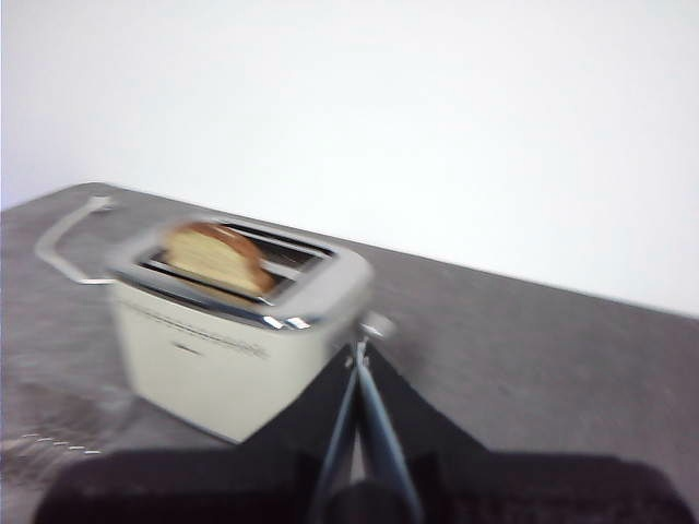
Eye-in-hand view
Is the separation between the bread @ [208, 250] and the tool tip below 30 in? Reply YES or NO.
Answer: YES.
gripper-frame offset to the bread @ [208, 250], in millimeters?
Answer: Left 130 mm; down 75 mm; forward 297 mm.
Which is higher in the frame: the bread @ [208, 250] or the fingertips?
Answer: The bread @ [208, 250].
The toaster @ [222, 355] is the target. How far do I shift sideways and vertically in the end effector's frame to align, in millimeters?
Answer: Left 119 mm; down 161 mm.
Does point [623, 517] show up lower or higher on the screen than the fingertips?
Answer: Lower.
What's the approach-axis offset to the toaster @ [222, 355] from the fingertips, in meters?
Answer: Roughly 0.267 m.
